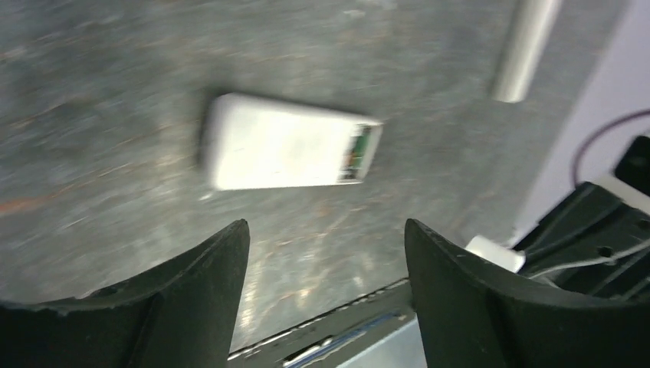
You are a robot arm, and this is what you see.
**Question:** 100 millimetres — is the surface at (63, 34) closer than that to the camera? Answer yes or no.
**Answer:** no

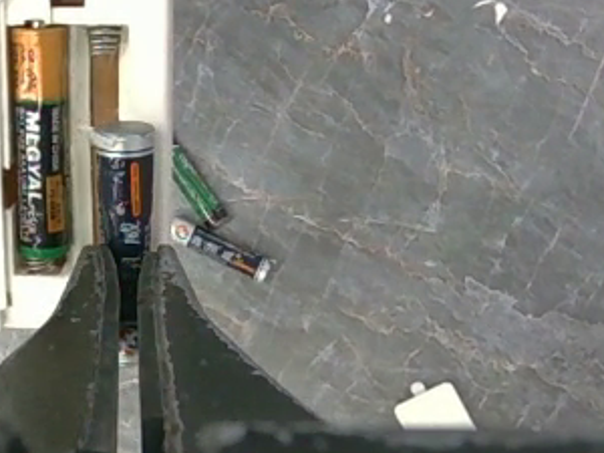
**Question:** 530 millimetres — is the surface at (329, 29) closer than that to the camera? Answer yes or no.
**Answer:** yes

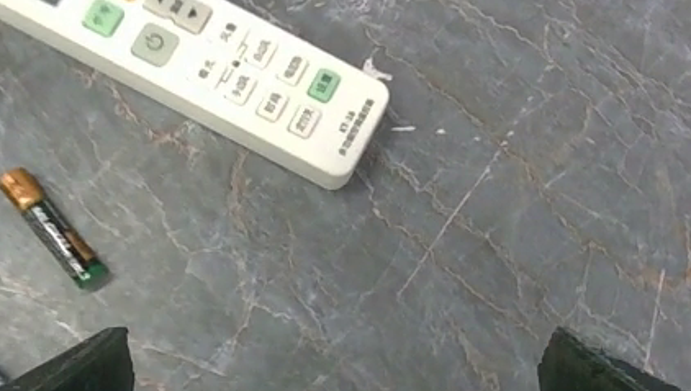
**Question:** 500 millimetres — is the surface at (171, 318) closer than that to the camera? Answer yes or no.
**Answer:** yes

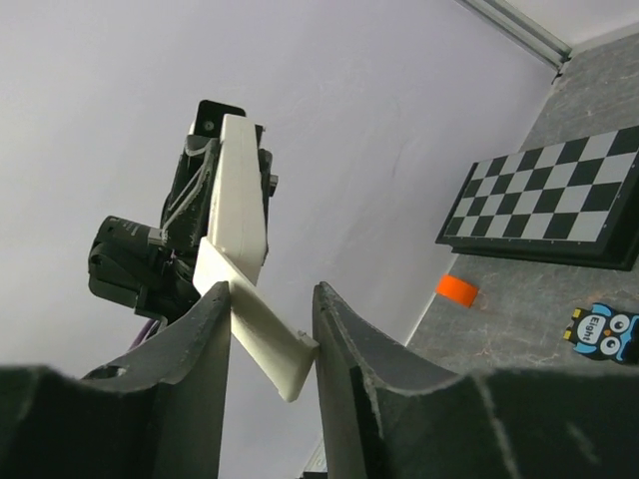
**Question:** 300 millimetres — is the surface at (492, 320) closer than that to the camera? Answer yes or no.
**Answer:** no

